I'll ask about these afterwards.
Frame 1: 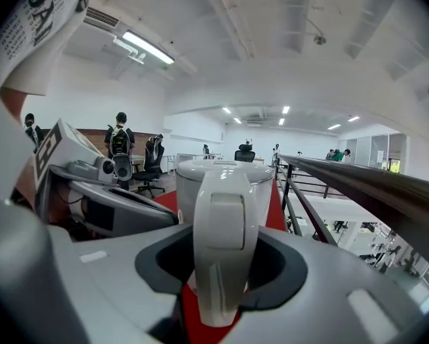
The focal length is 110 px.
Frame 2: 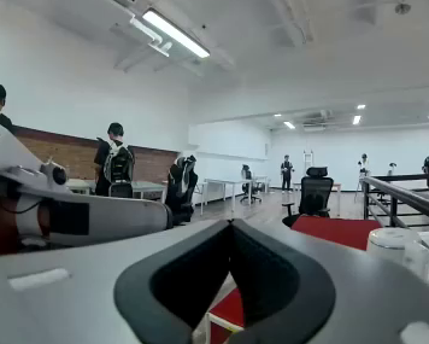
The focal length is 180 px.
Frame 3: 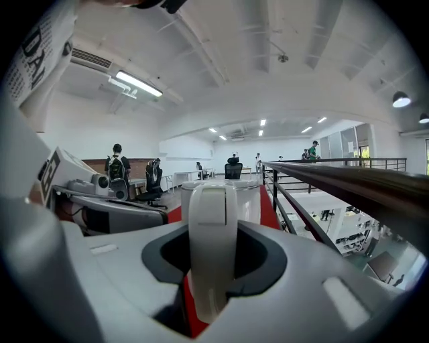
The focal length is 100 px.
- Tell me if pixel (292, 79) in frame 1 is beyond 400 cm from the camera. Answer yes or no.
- No
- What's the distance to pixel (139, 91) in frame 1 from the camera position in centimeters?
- 245 cm
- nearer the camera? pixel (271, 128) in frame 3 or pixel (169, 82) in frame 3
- Pixel (169, 82) in frame 3
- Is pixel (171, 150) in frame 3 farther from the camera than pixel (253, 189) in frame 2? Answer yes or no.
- No
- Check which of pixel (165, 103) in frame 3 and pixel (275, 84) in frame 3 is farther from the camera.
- Pixel (165, 103) in frame 3
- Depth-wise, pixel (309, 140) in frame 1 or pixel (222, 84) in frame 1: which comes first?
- Pixel (222, 84) in frame 1
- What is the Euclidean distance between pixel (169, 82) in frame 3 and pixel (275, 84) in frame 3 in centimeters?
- 272 cm
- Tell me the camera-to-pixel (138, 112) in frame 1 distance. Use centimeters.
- 263 cm
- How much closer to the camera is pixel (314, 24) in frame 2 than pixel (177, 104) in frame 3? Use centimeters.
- 90 cm
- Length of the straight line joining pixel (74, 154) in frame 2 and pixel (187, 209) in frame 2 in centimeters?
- 189 cm
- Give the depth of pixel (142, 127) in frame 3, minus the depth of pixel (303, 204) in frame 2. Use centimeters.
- 38 cm
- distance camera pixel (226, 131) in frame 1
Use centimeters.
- 543 cm
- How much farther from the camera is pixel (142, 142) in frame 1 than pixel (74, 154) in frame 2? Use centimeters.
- 58 cm
